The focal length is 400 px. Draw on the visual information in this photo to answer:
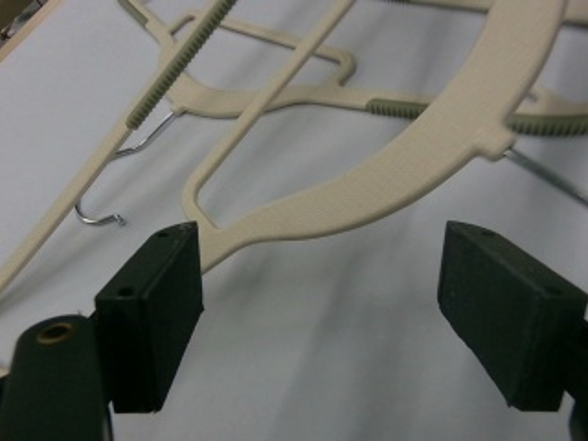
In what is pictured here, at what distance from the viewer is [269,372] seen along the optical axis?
0.140 meters

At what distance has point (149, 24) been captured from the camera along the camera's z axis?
0.964ft

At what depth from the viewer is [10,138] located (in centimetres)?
27.8

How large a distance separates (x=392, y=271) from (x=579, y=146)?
0.084m

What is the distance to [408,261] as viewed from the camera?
0.476 ft

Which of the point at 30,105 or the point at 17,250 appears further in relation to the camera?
the point at 30,105

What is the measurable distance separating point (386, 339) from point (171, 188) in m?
0.128

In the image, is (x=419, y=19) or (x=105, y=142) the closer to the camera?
(x=419, y=19)

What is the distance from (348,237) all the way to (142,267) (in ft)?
0.308

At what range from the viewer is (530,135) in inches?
6.13

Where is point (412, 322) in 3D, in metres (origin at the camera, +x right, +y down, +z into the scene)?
(0.040, 0.034, 0.134)

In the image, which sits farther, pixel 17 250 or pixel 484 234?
pixel 17 250

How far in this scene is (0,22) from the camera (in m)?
1.380

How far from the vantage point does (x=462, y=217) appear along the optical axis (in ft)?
0.482

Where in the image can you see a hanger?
(441,138)

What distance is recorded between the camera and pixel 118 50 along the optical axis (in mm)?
294

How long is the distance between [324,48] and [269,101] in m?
0.046

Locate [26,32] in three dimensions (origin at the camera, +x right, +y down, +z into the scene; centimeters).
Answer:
(-29.1, -20.5, 42.8)
